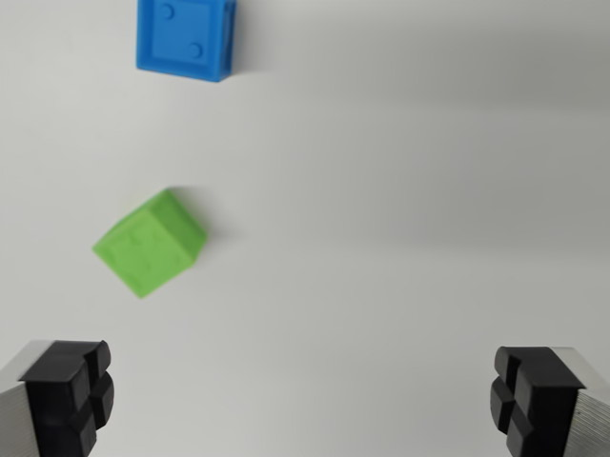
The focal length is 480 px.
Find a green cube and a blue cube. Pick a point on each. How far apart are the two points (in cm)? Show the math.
Green cube: pixel (150, 242), depth ≈ 35.8 cm
Blue cube: pixel (186, 37), depth ≈ 30.9 cm
Offset in the image plane ≈ 13.8 cm
Depth offset = 35.8 - 30.9 = 4.9 cm
Total distance = √(offset in the image plane² + depth offset²) = √(13.8² + 4.9²) = 14.6 cm
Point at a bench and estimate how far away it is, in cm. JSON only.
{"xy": [410, 219], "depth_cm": 40.7}
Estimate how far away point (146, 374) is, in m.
0.46
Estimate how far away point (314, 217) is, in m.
0.41
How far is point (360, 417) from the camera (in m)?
0.48
